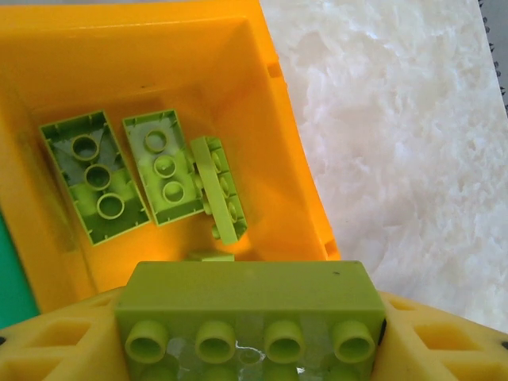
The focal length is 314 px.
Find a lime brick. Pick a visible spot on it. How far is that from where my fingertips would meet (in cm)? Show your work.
Where the fingertips would meet: at (251, 307), depth ~ 9.4 cm
Lime brick: at (247, 288), depth ~ 7.5 cm
Forward = object depth - fingertip depth = 7.5 - 9.4 = -1.9 cm
Right of the fingertips ~ -0.1 cm
Down from the fingertips ~ -1.1 cm
Straight-line distance = sqrt(forward**2 + right**2 + down**2) = sqrt((-1.9)**2 + (-0.1)**2 + (-1.1)**2) = 2.2 cm
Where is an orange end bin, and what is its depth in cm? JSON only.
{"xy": [279, 104], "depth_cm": 14.5}
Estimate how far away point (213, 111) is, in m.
0.203
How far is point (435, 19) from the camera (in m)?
0.319
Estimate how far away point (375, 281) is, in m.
0.265
